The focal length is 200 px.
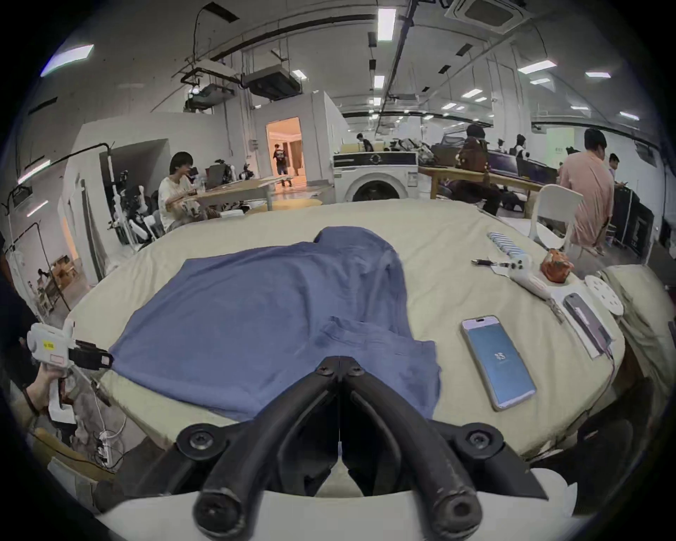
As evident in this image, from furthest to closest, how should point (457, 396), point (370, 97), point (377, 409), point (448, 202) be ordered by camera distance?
point (370, 97)
point (448, 202)
point (457, 396)
point (377, 409)

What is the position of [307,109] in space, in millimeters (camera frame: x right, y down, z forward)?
(-910, -4763, 4635)

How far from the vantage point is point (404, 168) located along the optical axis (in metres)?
1.185

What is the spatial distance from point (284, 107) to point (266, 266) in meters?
6.570

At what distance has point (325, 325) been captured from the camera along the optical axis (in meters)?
0.289

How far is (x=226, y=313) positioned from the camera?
0.338 metres

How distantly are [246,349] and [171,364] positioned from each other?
0.458 feet

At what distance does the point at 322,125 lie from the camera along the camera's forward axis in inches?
193.82

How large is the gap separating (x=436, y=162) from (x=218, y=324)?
5.627ft

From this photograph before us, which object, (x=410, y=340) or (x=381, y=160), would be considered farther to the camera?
(x=381, y=160)

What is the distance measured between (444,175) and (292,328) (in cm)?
137.5

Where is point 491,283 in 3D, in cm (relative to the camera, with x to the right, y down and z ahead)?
(31.9, 2.7, 33.6)

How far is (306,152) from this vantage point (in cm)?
538.0

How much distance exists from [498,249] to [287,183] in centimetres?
675.3

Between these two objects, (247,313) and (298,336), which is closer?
(298,336)

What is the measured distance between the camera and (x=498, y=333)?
230mm

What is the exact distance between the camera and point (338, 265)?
0.427 meters

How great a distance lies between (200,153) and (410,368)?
617.0 centimetres

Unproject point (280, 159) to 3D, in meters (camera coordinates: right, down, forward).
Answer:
(-1.876, -3.621, 5.677)

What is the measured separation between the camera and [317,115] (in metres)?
4.739

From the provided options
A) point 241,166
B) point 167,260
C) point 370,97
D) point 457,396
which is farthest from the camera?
point 370,97

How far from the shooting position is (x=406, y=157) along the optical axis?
1.151 metres

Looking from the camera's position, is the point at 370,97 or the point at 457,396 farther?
the point at 370,97
